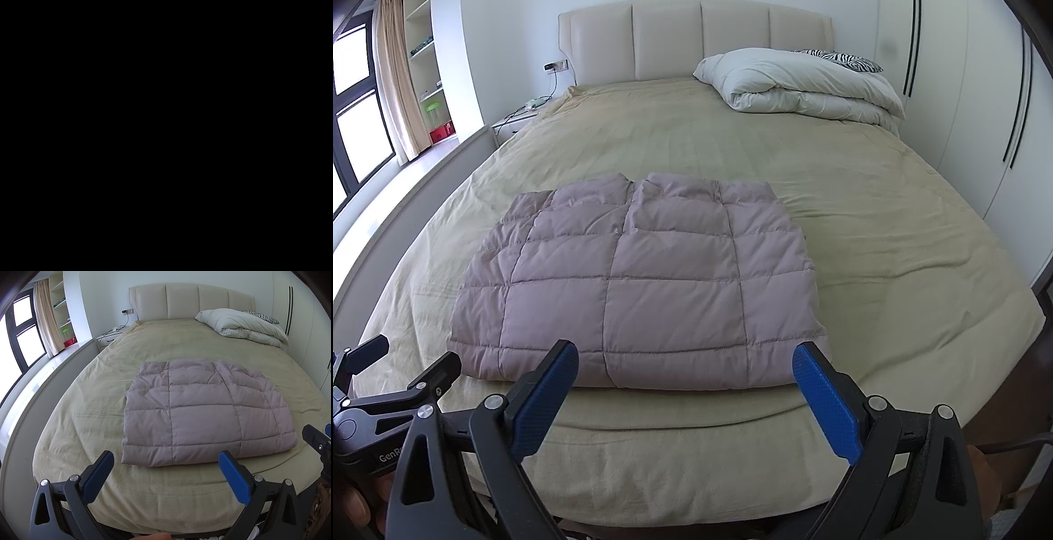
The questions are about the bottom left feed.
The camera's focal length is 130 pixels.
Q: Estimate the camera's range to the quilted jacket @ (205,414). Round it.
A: 25 centimetres
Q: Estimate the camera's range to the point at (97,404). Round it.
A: 38 centimetres
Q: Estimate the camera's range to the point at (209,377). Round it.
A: 31 centimetres
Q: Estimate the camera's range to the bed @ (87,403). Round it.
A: 39 centimetres
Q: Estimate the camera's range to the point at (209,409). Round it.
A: 25 centimetres
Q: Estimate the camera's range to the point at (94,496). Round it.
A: 6 centimetres
